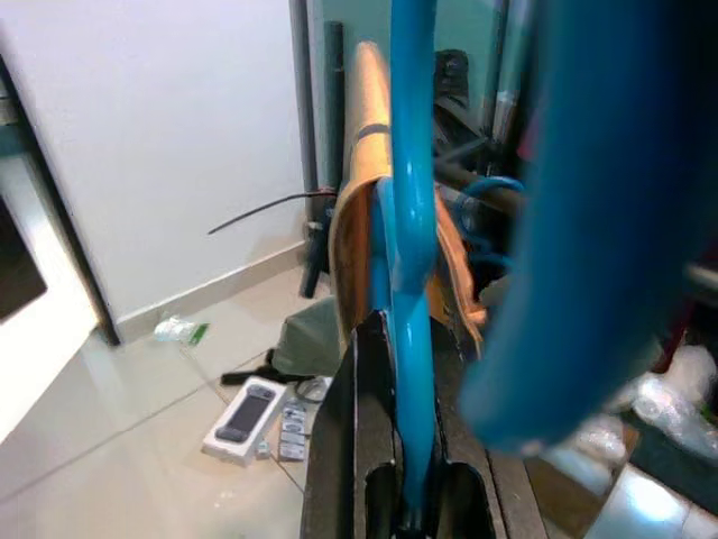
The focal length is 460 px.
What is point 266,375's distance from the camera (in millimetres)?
1281

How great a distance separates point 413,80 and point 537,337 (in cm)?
4.1

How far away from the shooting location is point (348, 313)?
0.140 metres

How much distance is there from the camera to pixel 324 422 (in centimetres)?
7.4

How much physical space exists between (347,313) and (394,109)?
8.1 centimetres

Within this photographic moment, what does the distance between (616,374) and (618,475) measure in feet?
3.457

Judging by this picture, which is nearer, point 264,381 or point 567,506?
point 567,506

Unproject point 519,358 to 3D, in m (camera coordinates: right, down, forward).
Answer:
(0.023, 0.014, 0.063)

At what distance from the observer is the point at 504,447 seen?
69 millimetres

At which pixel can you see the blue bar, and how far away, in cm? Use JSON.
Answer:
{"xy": [410, 170], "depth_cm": 6.9}

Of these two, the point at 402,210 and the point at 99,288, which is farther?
the point at 99,288

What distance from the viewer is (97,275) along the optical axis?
4.282ft

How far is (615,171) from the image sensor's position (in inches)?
2.00

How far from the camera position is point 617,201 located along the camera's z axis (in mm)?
51

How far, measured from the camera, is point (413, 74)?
67 mm

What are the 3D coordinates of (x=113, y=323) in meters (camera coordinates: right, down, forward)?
(-0.740, 0.199, 1.382)

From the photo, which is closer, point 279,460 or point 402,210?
point 402,210

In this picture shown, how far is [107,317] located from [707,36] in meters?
1.547
